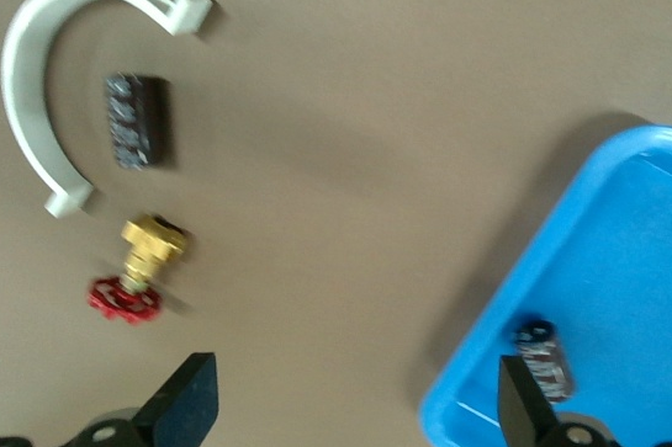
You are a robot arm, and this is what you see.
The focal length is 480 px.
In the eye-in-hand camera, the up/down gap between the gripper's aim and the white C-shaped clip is 7.0 inches up.
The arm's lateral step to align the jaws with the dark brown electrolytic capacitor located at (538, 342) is 4.2 inches to the right.
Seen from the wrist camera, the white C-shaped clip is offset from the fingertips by 8.1 inches to the left.
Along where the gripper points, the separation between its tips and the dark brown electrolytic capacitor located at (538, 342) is 5.4 inches.
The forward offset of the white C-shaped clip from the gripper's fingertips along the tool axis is 6.3 inches.
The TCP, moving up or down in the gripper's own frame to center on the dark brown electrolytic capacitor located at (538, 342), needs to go 1.6 inches down.
